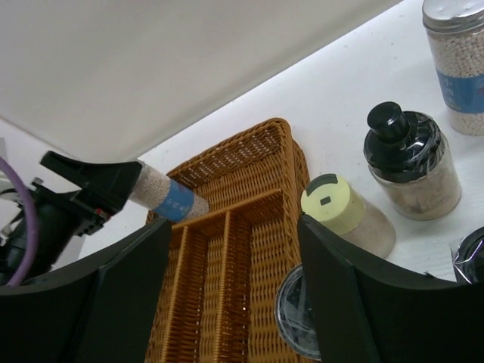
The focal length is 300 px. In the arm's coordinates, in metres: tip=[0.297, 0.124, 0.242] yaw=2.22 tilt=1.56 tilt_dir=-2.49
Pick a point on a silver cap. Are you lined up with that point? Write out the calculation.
Silver cap: pixel (444, 15)
Spot straight below the gripper: (382, 316)
Gap right in the image ≈ 0.146 m
Gap up in the image ≈ 0.154 m
Image right, in the arm's axes = (cos(yaw), sin(yaw)) = (cos(2.22), sin(2.22)) = (-0.605, 0.797)
Image up, in the arm's axes = (-sin(yaw), cos(yaw)) = (-0.797, -0.605)
Move = gap right × image right + gap up × image up = 0.146 × (-0.605, 0.797) + 0.154 × (-0.797, -0.605) = (-0.211, 0.023) m
Goal = tip + move = (0.297, 0.124) + (-0.211, 0.023) = (0.086, 0.147) m
Length of the move = √((-0.211)² + 0.023²) = 0.212 m
Lined up (within 0.02 m)? 0.212 ≥ 0.02, so no
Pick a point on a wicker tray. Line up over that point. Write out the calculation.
Wicker tray: pixel (232, 255)
Spot straight below the gripper: (382, 316)
Gap right in the image ≈ -0.146 m
Gap up in the image ≈ 0.091 m
Image right, in the arm's axes = (cos(yaw), sin(yaw)) = (cos(2.22), sin(2.22)) = (-0.605, 0.797)
Image up, in the arm's axes = (-sin(yaw), cos(yaw)) = (-0.797, -0.605)
Move = gap right × image right + gap up × image up = -0.146 × (-0.605, 0.797) + 0.091 × (-0.797, -0.605) = (0.016, -0.171) m
Goal = tip + move = (0.297, 0.124) + (0.016, -0.171) = (0.313, -0.047) m
Length of the move = √(0.016² + (-0.171)²) = 0.172 m
Lined up before the move (within 0.02 m)? 0.172 ≥ 0.02, so no
